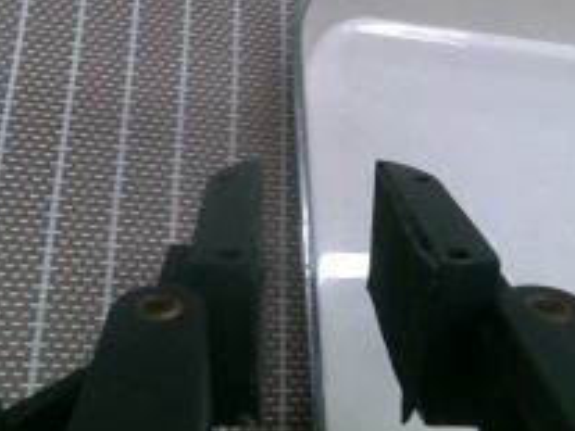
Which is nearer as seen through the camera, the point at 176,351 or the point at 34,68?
the point at 176,351

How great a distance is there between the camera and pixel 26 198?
12.5 cm

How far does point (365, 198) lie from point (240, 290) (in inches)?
3.08

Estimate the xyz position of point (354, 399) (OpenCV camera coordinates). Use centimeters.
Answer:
(1.4, 4.0, 13.5)

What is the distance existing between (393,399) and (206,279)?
7.8cm

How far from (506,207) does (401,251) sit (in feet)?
0.283

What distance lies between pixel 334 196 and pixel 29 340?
0.074 meters

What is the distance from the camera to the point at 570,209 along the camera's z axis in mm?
167

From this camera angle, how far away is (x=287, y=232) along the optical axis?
14.2 cm

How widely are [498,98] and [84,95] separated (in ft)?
0.366

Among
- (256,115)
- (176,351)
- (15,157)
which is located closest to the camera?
(176,351)

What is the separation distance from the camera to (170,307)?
0.072m

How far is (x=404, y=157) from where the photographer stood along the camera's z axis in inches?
6.12

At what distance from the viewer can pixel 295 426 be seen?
13.1cm

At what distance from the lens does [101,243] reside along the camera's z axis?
0.128m

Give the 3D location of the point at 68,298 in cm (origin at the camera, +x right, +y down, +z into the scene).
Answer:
(-4.5, 1.7, 12.3)

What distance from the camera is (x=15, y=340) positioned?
0.388 feet

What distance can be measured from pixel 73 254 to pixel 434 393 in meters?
0.080

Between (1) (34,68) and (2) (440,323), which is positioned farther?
(1) (34,68)

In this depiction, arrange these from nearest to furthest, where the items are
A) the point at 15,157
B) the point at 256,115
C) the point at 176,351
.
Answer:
the point at 176,351
the point at 15,157
the point at 256,115

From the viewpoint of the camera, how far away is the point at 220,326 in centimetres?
7.6

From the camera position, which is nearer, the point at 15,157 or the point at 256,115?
the point at 15,157

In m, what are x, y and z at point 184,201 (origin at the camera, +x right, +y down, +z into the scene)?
(-0.023, -0.003, 0.136)
